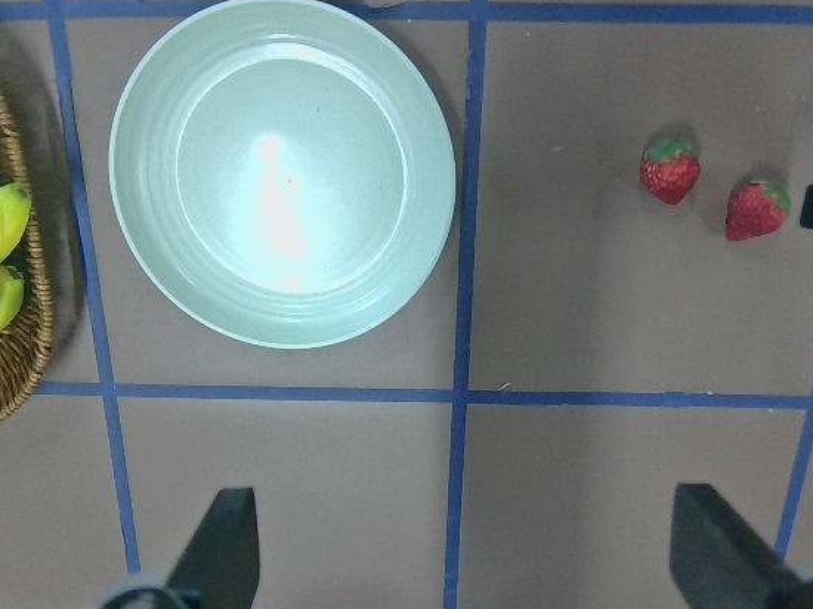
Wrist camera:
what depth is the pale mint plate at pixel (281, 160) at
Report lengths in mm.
409
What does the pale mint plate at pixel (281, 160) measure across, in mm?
196
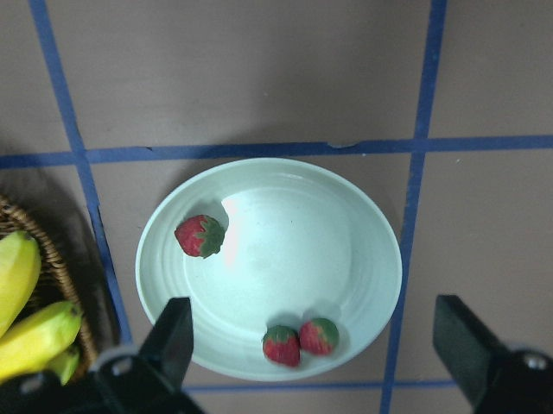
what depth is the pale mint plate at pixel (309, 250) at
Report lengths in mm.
313
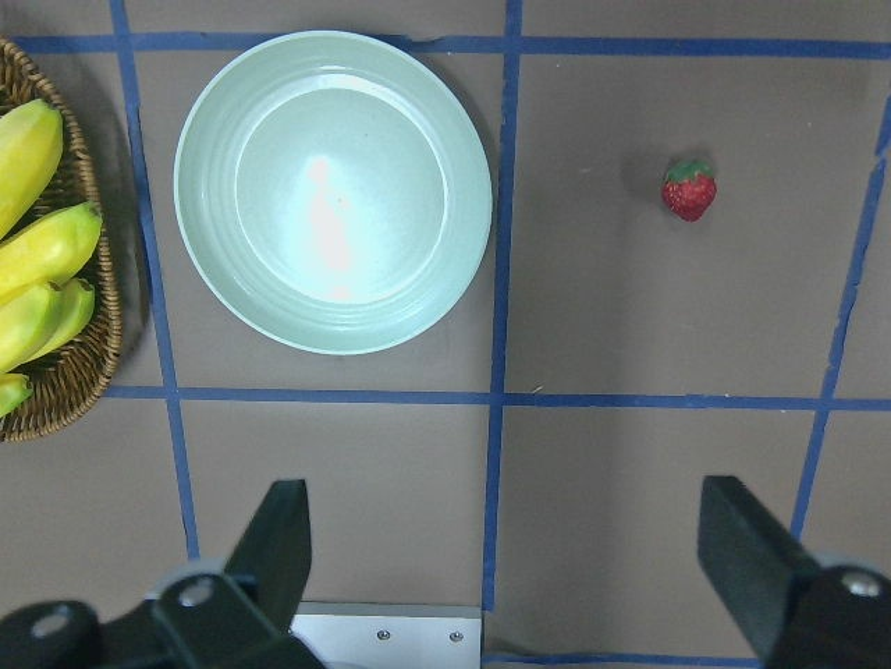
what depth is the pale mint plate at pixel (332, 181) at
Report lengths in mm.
419
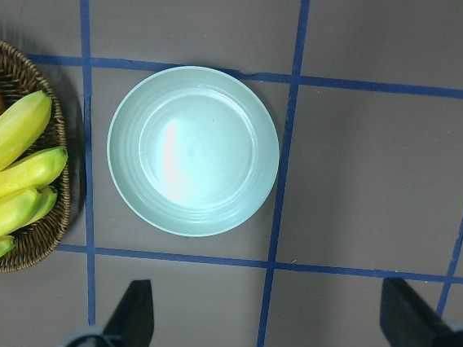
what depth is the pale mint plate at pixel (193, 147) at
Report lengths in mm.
455
